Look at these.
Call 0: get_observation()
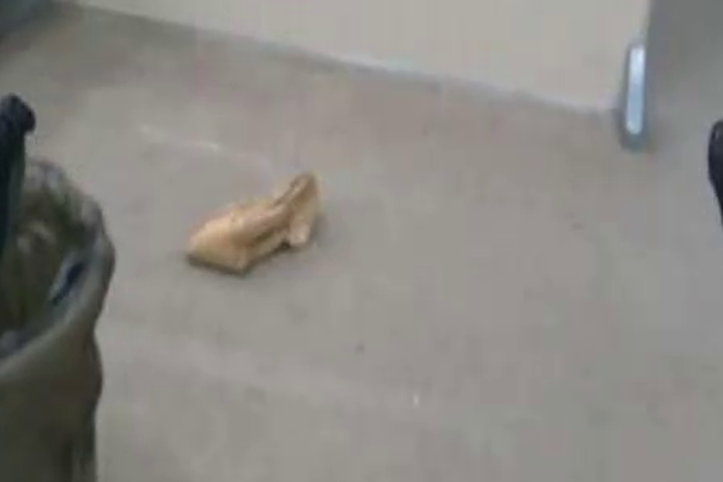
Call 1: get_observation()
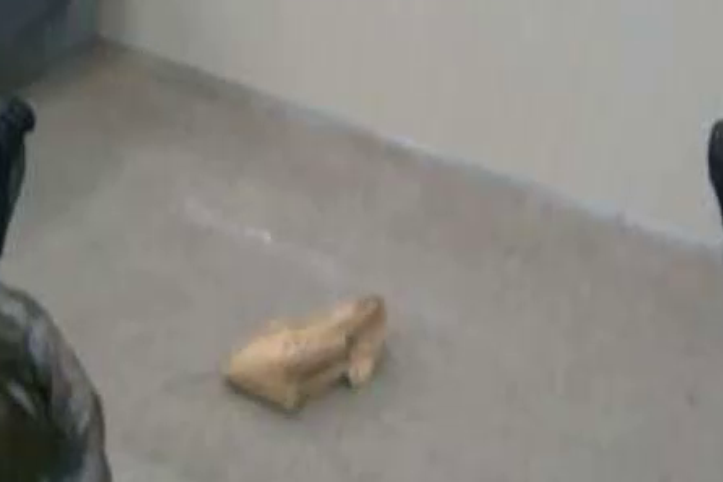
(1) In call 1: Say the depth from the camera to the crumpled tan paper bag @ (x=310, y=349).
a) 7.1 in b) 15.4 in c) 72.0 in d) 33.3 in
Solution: d
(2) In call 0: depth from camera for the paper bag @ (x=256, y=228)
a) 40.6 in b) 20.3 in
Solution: a
